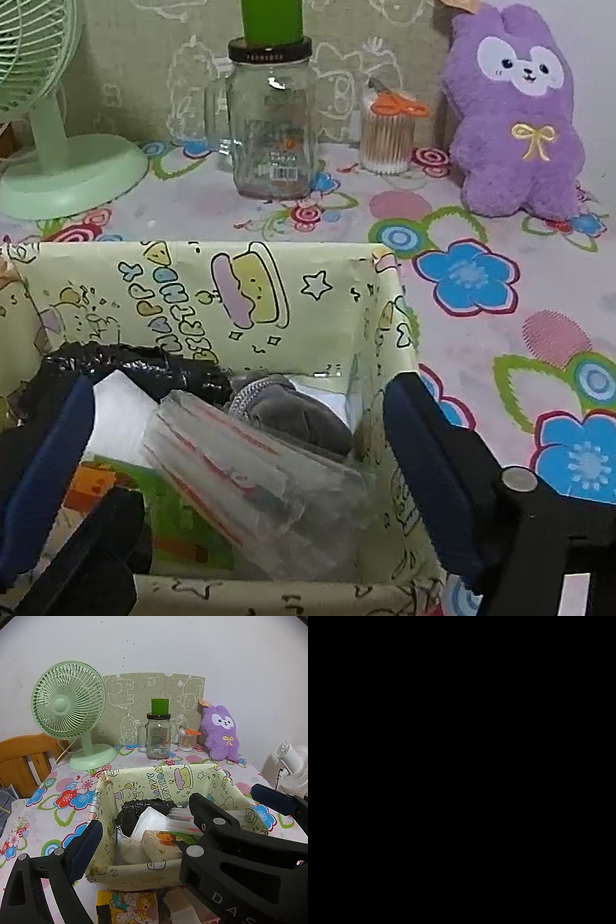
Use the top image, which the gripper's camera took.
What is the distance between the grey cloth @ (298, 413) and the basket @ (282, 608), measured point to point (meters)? 0.098
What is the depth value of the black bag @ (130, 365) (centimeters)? 21.8
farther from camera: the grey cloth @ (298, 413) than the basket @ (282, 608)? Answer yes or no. yes
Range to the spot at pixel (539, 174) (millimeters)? 389
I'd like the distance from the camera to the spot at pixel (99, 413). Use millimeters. 196
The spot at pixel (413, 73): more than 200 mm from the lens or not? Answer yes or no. yes
